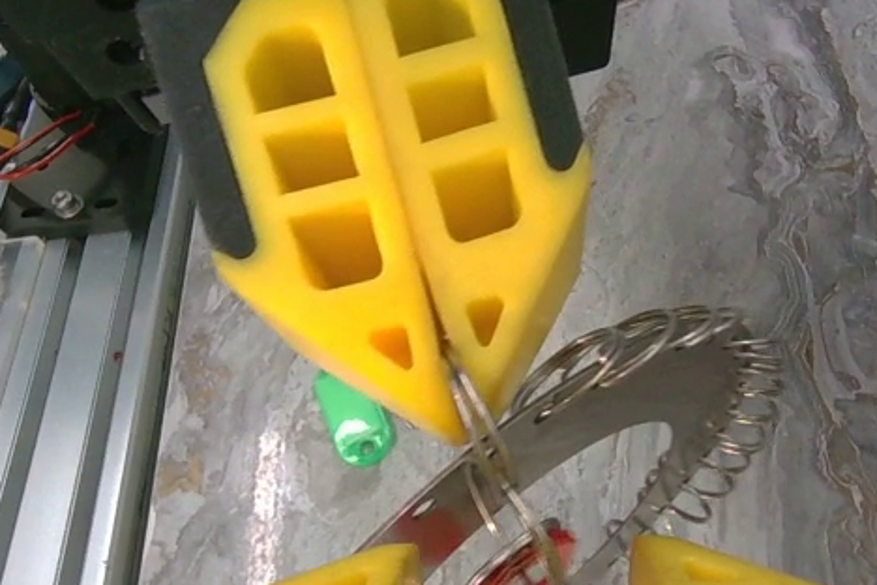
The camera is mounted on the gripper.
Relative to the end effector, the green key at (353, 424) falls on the left.
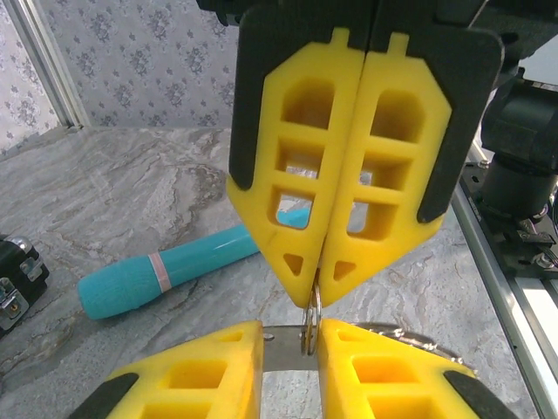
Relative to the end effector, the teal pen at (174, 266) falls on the left.
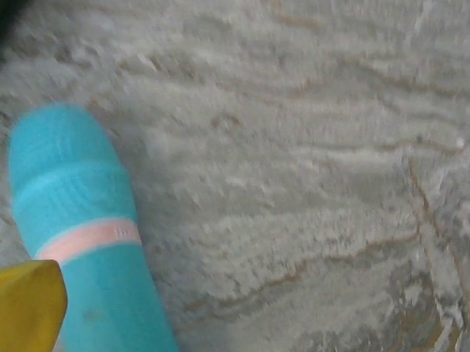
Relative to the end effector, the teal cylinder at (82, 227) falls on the left.
